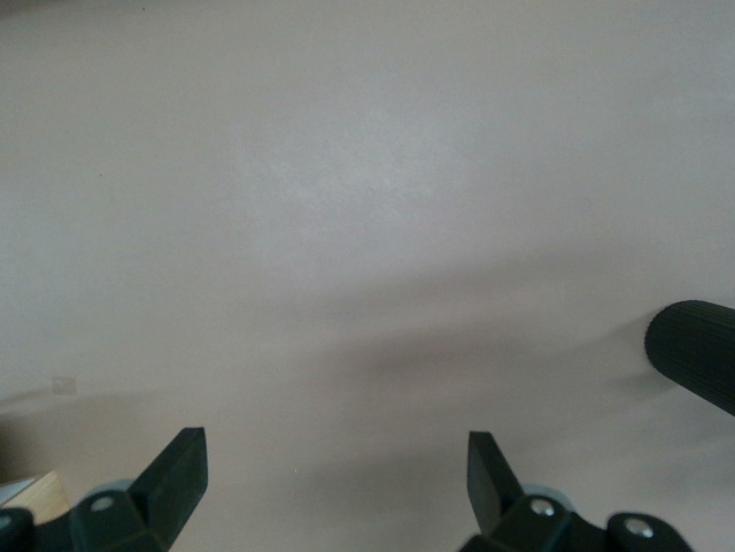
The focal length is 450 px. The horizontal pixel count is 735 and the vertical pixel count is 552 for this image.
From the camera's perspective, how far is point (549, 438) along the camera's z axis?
51.9cm

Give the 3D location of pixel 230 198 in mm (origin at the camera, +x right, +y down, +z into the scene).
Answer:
(-158, -90, 501)

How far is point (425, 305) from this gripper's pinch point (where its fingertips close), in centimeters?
35.0

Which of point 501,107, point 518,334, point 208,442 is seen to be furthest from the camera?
point 208,442

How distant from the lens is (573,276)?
49.4 centimetres

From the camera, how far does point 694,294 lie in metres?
0.490

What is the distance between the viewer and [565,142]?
47.5 centimetres

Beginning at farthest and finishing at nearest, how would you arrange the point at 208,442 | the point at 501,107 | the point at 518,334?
the point at 208,442 → the point at 518,334 → the point at 501,107

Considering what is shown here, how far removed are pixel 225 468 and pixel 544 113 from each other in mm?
553

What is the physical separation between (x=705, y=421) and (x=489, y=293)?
29.3cm

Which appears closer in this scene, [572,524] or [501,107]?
[572,524]

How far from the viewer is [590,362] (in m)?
0.505

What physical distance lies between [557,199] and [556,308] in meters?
0.121

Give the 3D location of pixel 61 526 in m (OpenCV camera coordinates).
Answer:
(-0.073, 0.059, 0.104)

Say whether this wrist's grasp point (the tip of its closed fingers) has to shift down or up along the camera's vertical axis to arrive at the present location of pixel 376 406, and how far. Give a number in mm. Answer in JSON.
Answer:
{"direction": "down", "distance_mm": 92}

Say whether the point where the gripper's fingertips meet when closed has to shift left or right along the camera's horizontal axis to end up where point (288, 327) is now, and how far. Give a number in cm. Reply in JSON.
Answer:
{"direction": "left", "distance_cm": 8.4}

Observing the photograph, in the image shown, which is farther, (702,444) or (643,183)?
(702,444)

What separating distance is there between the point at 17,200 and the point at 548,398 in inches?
25.92

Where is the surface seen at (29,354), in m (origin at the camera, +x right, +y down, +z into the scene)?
(-0.416, 0.094, 0.536)

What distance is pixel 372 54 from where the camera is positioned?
47.3cm

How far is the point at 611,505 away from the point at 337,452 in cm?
33.4

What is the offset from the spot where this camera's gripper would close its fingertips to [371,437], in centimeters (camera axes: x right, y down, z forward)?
(1.2, 13.0, 36.5)

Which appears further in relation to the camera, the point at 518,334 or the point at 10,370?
the point at 10,370

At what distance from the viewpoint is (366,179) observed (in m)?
0.490

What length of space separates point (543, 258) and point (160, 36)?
0.487 meters

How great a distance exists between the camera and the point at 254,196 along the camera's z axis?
1.637 ft

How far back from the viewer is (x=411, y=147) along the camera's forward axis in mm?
484
